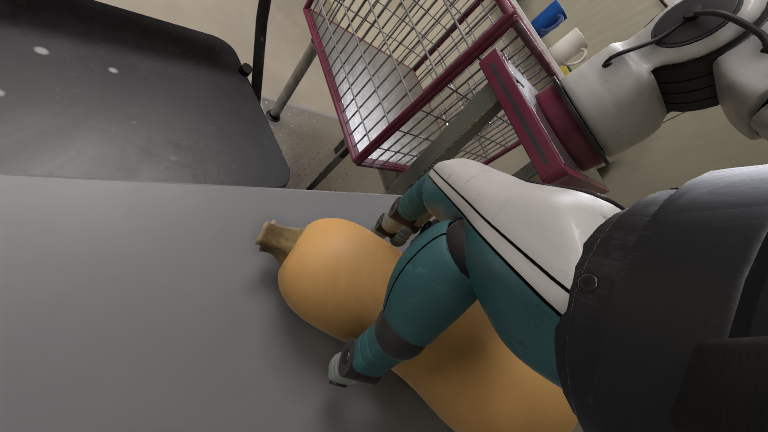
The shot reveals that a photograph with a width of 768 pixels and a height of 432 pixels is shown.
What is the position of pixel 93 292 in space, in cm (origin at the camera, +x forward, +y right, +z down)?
(12.0, -12.8, 3.4)

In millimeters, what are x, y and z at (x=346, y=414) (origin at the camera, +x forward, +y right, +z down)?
(169, -23, 123)

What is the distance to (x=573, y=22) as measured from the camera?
1.33m

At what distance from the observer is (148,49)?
477mm

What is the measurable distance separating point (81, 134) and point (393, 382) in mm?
500

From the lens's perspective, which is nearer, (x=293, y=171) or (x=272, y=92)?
(x=293, y=171)

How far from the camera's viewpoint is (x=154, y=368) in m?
0.12

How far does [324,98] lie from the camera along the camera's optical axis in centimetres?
151.0

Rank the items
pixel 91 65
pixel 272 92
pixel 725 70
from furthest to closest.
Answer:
pixel 272 92 > pixel 91 65 > pixel 725 70

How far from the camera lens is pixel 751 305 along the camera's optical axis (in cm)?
3.0

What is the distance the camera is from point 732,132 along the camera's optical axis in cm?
100.4

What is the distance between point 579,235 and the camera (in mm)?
57

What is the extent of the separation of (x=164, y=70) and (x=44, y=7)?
0.478 feet

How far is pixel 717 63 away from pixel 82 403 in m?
0.60

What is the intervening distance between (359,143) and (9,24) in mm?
539

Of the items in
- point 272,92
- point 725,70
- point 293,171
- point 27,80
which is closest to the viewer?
point 725,70

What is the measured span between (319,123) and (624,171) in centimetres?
135.9

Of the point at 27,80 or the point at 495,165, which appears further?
the point at 495,165

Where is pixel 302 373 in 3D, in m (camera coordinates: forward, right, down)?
(0.162, -0.048, 0.094)

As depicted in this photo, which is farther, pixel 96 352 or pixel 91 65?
pixel 91 65

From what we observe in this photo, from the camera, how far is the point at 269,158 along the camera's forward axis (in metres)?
0.55

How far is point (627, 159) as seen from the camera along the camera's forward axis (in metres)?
1.21

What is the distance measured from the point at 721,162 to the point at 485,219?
1.57 meters
